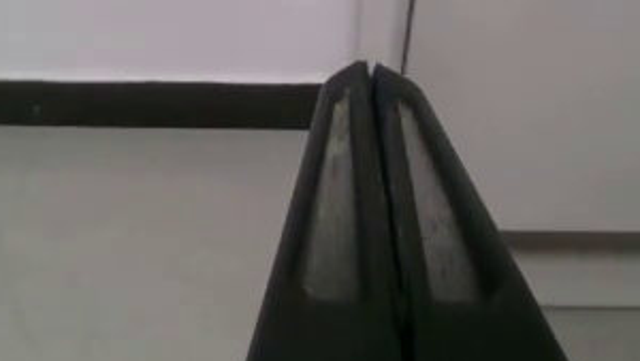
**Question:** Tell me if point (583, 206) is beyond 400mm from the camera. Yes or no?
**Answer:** Yes

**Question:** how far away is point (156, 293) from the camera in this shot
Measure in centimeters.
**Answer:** About 68.1cm

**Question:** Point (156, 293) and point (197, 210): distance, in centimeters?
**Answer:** About 10.1cm

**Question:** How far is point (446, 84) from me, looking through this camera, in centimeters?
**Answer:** About 45.9cm

